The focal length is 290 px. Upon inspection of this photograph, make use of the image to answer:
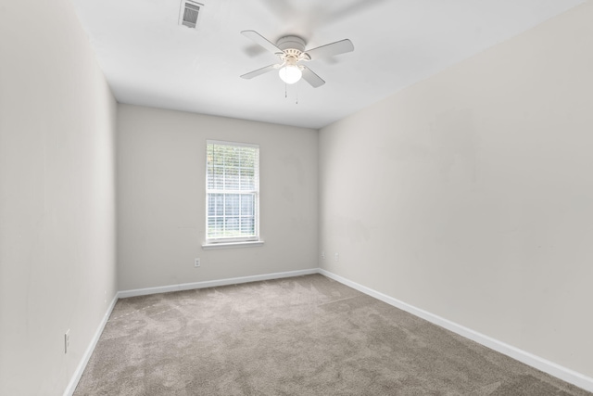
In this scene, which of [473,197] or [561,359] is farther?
[473,197]

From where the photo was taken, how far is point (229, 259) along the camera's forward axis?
4.48 m

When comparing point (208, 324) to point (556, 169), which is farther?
point (208, 324)

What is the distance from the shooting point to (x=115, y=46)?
2.50 metres

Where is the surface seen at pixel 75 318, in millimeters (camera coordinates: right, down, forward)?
(-1534, 836, 2021)

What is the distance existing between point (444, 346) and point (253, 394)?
66.6 inches

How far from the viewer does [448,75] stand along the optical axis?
2891 mm

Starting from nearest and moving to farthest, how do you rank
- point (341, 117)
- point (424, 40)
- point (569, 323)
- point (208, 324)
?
point (569, 323) < point (424, 40) < point (208, 324) < point (341, 117)

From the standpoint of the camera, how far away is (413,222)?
3.30 meters

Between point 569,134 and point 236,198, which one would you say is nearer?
point 569,134

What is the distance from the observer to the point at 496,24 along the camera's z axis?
2.21 meters

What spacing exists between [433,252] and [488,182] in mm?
911

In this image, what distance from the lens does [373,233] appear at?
3910mm

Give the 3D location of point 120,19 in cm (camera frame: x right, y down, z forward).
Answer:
(-129, -131, 214)

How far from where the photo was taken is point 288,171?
4953mm

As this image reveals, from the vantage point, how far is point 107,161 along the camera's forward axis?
322 centimetres

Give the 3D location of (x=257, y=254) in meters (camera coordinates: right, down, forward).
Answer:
(-0.63, 0.91, 4.68)

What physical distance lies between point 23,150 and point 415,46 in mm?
2785

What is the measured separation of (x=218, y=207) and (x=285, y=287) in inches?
62.5

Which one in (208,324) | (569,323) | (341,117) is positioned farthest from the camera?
(341,117)

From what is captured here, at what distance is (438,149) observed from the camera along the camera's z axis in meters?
3.02

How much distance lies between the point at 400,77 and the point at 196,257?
3.55 meters

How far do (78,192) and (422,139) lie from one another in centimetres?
322
